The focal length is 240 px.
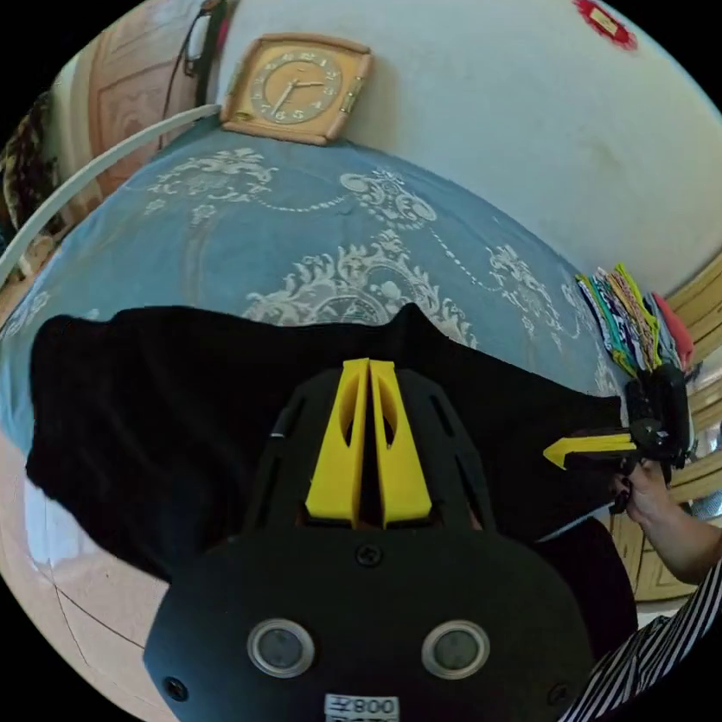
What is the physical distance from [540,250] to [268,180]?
3.716 feet

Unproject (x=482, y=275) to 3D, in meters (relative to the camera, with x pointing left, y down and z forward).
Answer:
(-0.313, -0.224, 0.563)

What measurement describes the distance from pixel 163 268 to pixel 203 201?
0.684ft

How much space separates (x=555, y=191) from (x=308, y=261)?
120.8 centimetres

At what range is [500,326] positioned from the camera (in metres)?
0.496

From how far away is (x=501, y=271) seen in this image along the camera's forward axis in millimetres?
613

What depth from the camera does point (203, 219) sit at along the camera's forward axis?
0.377 metres

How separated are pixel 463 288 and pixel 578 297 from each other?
85.4 centimetres

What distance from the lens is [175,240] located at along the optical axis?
338 mm

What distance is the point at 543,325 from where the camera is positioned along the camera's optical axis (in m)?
0.578

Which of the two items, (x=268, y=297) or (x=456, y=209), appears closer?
(x=268, y=297)

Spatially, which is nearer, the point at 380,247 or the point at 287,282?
the point at 287,282

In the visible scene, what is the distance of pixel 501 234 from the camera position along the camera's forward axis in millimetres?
751

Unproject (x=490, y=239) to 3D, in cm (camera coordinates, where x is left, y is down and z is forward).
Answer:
(-43.1, -41.4, 69.3)

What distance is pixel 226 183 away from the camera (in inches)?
17.39

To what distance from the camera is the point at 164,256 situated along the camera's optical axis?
0.319 meters

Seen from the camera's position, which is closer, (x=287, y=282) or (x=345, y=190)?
(x=287, y=282)

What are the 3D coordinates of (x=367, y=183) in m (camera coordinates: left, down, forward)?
(-0.016, -0.513, 0.602)

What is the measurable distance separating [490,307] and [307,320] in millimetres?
419

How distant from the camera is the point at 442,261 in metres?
0.525

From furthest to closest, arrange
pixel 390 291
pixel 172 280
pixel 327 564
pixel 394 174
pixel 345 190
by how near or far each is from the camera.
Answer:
pixel 394 174, pixel 345 190, pixel 390 291, pixel 172 280, pixel 327 564

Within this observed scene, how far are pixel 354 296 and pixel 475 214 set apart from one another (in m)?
0.699

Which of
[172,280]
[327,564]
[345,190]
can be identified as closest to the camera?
[327,564]
